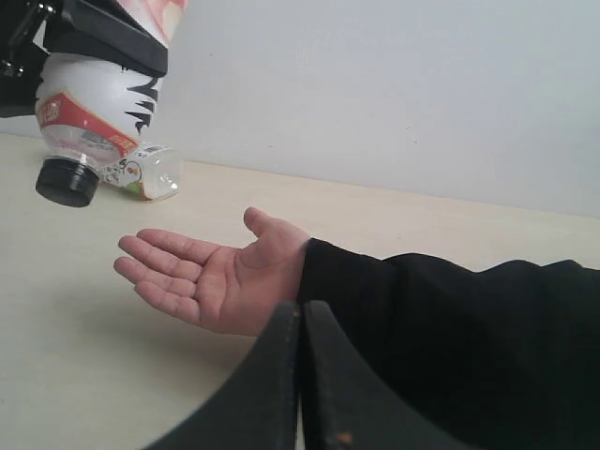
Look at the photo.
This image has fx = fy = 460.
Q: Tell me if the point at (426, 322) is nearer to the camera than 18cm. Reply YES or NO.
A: NO
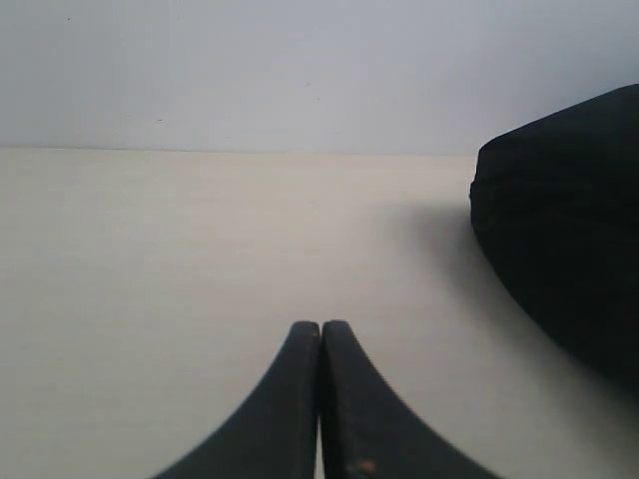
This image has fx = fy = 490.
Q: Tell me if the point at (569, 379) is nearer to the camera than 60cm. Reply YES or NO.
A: YES
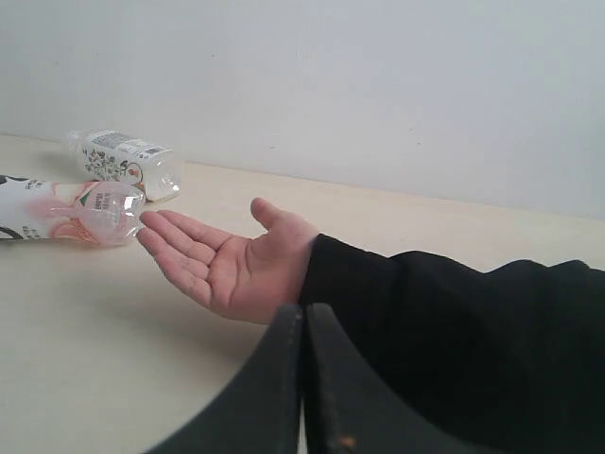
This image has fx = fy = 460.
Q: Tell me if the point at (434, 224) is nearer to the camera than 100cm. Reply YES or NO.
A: YES
